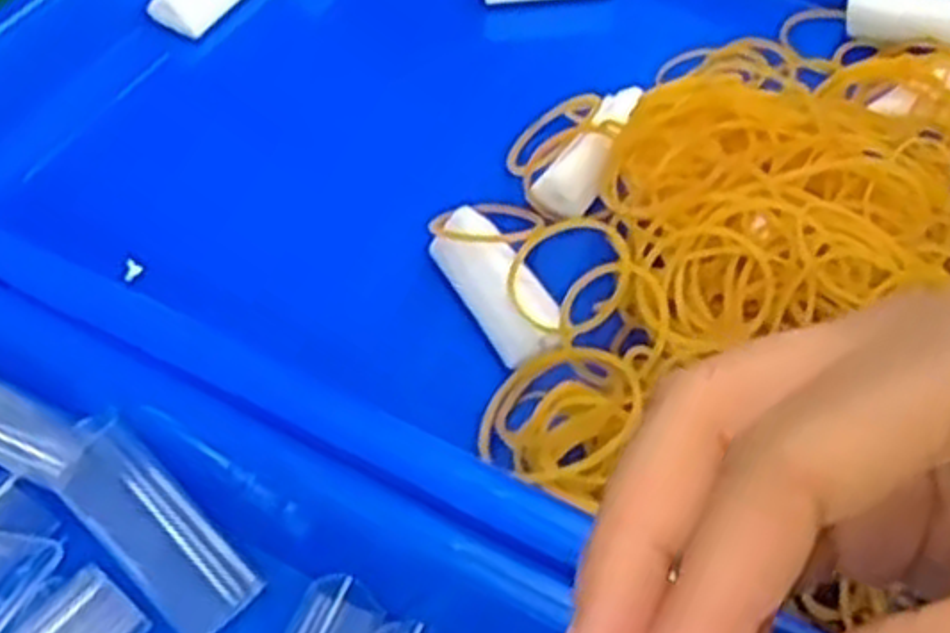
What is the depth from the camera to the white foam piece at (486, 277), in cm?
31.7
